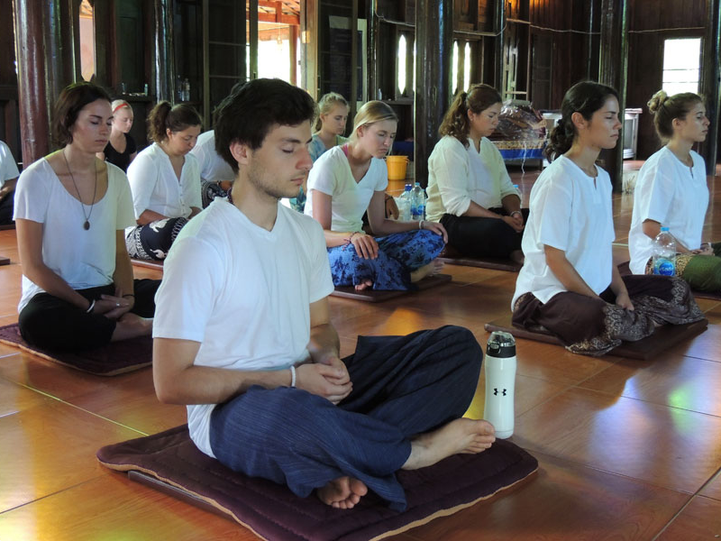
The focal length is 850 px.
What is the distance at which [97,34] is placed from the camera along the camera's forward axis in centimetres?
876

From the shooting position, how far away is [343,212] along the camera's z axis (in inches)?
170

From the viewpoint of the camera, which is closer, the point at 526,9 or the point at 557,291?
the point at 557,291

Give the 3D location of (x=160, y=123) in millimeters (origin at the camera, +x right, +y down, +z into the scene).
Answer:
(-1089, -803, 4599)

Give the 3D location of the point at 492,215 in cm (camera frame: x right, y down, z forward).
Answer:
(79, -33, 509)

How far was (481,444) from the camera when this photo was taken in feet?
7.00

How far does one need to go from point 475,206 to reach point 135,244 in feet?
6.65

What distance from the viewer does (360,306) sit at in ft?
13.3

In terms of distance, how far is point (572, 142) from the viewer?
3291mm

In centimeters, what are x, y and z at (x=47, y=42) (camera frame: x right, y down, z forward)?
(-169, -123, 454)

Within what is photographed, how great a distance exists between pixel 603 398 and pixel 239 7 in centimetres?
833

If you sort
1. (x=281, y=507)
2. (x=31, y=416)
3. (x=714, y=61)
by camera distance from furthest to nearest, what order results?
(x=714, y=61) > (x=31, y=416) > (x=281, y=507)

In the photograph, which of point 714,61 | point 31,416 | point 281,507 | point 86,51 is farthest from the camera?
point 714,61

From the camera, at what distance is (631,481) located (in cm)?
213

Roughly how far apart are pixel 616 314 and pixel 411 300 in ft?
4.11

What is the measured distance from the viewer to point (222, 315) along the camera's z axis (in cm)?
185

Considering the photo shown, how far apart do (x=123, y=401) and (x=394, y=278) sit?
75.0 inches

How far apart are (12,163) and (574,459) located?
554 centimetres

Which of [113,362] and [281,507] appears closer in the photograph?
[281,507]

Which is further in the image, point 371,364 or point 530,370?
point 530,370

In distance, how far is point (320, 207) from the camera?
13.5 feet

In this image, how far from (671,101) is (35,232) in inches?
115

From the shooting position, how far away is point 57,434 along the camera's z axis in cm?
244
